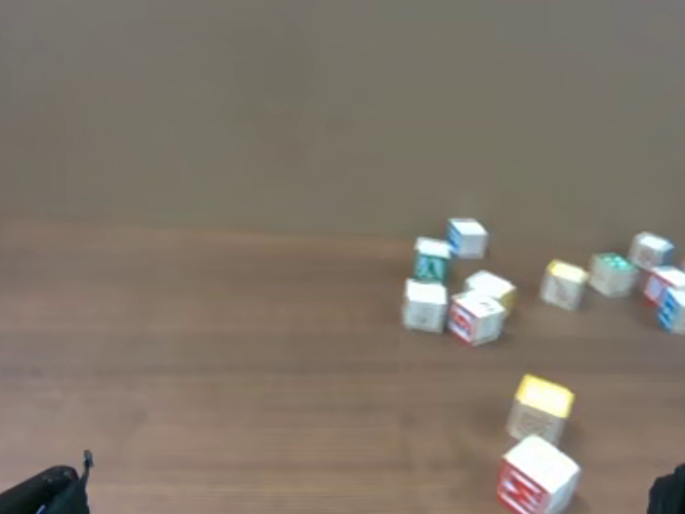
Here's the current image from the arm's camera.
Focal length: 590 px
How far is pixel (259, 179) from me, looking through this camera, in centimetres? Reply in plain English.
The range from the camera to pixel (259, 179) is 60.9 centimetres.
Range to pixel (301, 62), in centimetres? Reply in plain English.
Pixel (301, 62) is at a depth of 55.8 centimetres.
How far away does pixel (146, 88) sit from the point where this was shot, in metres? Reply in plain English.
Seen from the camera, pixel (146, 88) lies at a depth of 0.563 metres.
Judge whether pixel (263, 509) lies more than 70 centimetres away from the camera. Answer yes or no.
no
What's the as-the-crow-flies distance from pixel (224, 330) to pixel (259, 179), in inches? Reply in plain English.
The segment joining pixel (224, 330) and pixel (259, 179) has a length of 7.9 inches.
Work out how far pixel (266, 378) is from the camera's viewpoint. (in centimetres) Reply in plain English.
Along the camera's viewing axis, pixel (266, 378) is 41.0 centimetres out.
